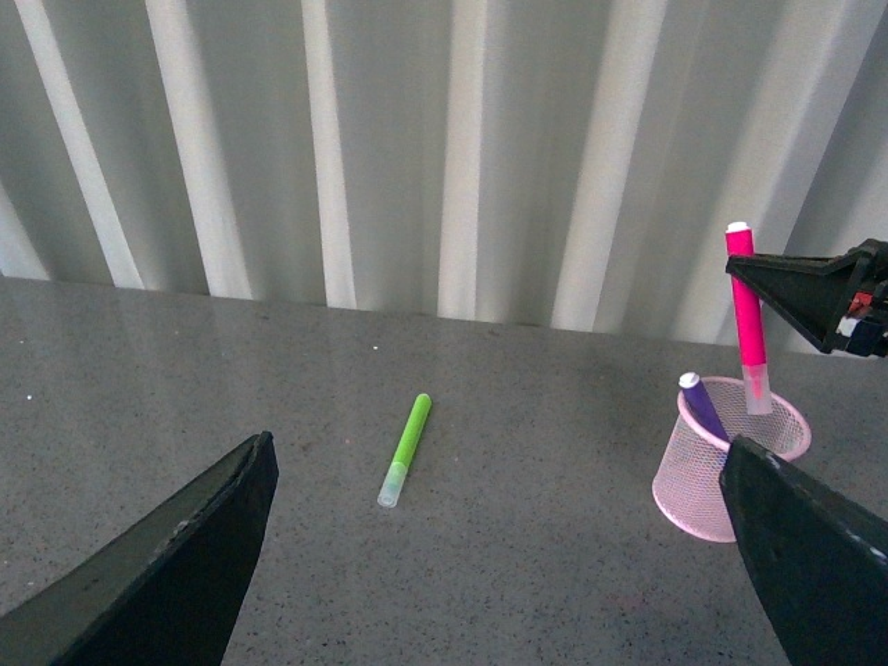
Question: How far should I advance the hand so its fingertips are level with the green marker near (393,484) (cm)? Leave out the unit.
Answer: 25.4

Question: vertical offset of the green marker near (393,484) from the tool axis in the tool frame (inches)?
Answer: down by 10.1

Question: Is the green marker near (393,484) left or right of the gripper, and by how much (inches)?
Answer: left by 1.9

